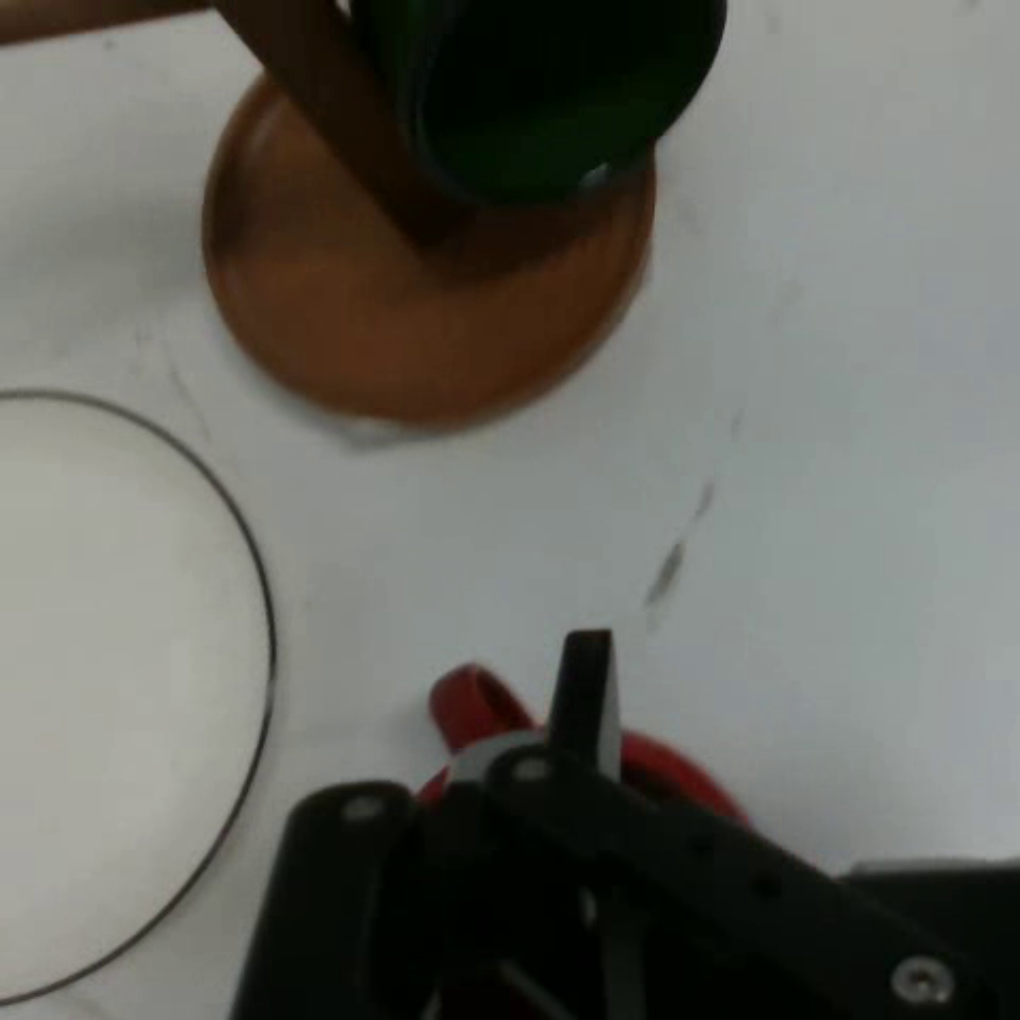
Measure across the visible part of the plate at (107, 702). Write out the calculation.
True size ≈ 16.2 cm
Edge pixels: (137, 417), (137, 938)
Size in pixels = 938 - 417 = 521 px
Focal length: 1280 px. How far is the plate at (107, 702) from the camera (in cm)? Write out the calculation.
Depth = focal length · true size / size in pixels = 1280 · 16.2 / 521 = 39.8 cm
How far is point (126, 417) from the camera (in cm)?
42.4
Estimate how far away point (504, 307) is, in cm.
40.3
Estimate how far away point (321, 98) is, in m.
0.32
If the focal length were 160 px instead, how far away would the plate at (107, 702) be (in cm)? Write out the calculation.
Depth = focal length · true size / size in pixels = 160 · 16.2 / 521 = 5.0 cm
